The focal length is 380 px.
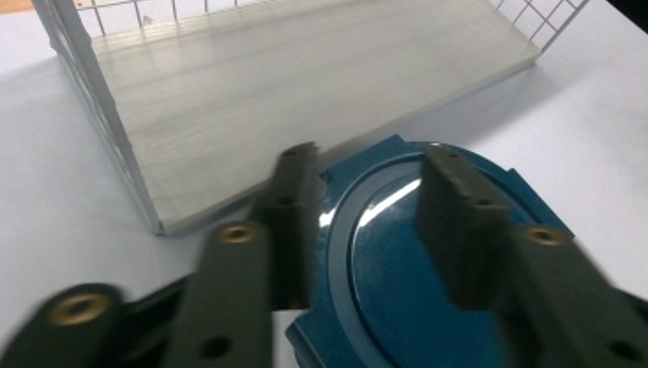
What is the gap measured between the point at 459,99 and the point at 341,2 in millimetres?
138

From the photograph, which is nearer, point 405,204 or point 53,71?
point 405,204

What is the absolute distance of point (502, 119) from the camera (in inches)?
13.17

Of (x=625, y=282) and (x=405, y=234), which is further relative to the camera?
(x=625, y=282)

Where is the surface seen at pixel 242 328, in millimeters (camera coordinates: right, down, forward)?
(-11, 20, 54)

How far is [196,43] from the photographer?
0.933ft

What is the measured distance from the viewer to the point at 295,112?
0.888ft

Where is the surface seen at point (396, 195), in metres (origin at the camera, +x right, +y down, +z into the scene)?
(0.037, 0.006, 0.192)

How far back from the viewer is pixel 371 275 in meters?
0.168

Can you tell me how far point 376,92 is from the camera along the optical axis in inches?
11.73

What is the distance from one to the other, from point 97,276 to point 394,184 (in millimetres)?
163

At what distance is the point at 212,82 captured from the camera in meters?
0.269

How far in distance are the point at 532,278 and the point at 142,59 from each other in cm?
27.8

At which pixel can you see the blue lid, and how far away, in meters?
[408, 319], 0.161 meters

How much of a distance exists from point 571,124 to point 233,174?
31.7 cm

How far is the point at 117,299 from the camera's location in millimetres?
62

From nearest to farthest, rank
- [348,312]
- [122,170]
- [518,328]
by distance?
1. [518,328]
2. [348,312]
3. [122,170]

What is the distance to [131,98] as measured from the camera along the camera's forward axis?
0.249m
